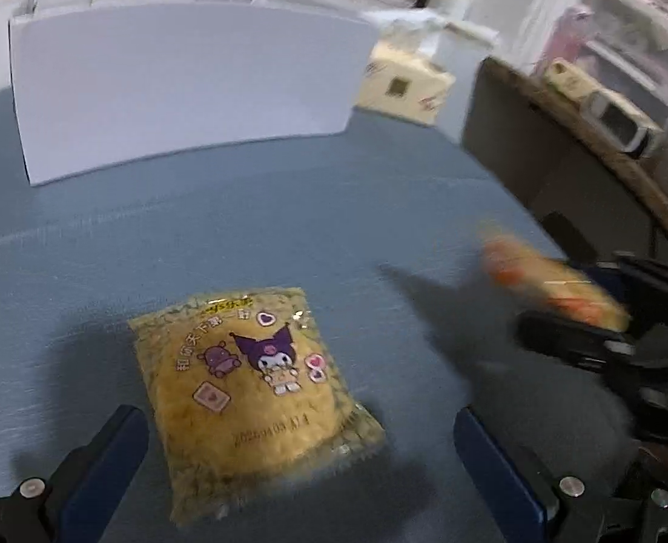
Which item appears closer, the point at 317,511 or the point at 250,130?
the point at 317,511

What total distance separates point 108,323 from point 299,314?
3.60 inches

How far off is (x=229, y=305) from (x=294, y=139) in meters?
0.205

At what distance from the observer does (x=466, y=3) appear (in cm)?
66.8

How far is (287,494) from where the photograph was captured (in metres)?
0.127

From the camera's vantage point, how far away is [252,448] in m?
0.119

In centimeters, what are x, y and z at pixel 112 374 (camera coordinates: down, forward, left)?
(4.3, 13.5, 9.5)

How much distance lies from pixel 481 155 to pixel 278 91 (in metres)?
0.754

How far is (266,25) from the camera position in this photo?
217 millimetres

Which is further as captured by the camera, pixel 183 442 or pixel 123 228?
pixel 123 228

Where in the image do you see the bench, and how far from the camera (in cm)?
(68, 273), 15.9 cm

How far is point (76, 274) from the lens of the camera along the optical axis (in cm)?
16.1

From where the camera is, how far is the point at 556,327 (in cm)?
13.6

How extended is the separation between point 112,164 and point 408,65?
0.334 meters

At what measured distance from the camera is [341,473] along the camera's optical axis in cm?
14.0

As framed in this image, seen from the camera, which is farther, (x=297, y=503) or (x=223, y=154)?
(x=223, y=154)

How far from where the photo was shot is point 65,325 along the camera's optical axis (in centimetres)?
14.1

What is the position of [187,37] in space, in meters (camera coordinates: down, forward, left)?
(-0.152, 0.191, 0.089)
